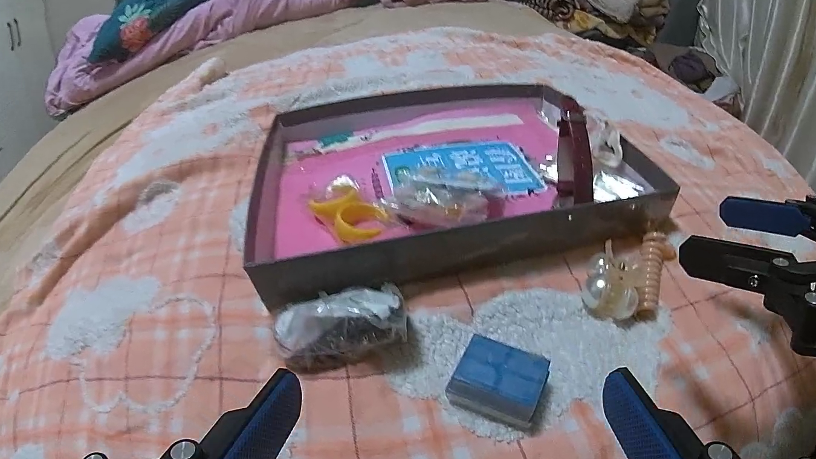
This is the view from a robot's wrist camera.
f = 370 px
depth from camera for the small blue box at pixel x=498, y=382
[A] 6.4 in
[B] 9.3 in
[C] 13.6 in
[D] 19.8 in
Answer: A
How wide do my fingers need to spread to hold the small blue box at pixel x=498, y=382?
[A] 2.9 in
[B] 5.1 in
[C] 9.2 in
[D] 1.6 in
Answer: D
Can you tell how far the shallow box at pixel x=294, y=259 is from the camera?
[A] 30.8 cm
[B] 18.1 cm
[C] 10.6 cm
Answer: B
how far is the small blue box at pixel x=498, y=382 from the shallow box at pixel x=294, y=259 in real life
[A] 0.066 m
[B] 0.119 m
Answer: B
